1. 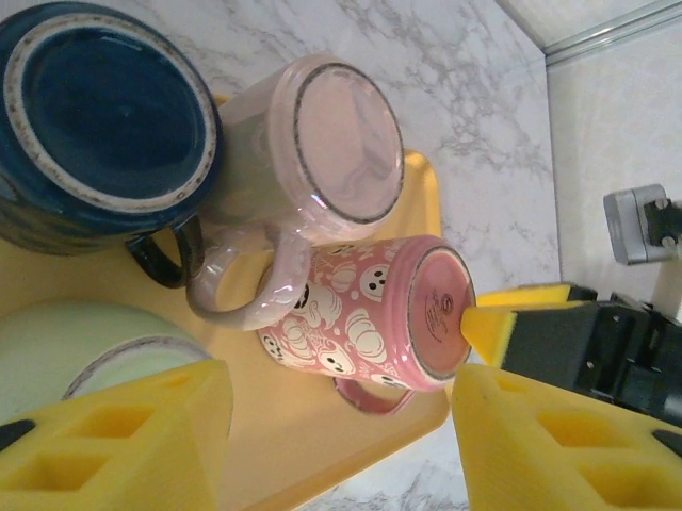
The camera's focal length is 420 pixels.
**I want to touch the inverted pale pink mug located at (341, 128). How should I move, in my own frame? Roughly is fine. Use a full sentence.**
The displacement from the fingertips to the inverted pale pink mug located at (341, 128) in the end-effector frame is 0in to the left, 1in up and 5in forward.

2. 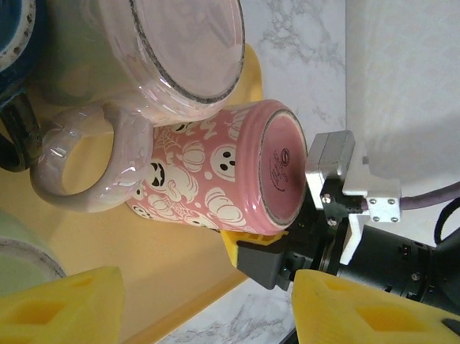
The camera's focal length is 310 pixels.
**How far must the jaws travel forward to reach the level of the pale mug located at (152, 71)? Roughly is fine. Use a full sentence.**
The forward offset of the pale mug located at (152, 71) from the gripper's fingertips along the tool axis is 2in.

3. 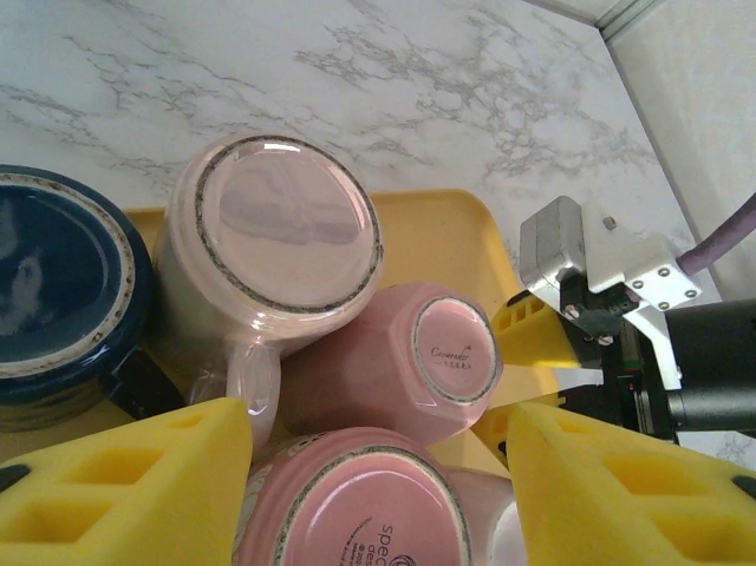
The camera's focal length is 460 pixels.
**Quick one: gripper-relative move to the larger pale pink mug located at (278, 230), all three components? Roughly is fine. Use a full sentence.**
My fingers reach the larger pale pink mug located at (278, 230) once I move 2in to the left, 0in up and 3in forward.

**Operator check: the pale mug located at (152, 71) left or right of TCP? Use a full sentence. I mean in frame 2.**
For alignment with the pale mug located at (152, 71), the direction of travel is left.

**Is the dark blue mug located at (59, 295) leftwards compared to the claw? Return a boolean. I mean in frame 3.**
True

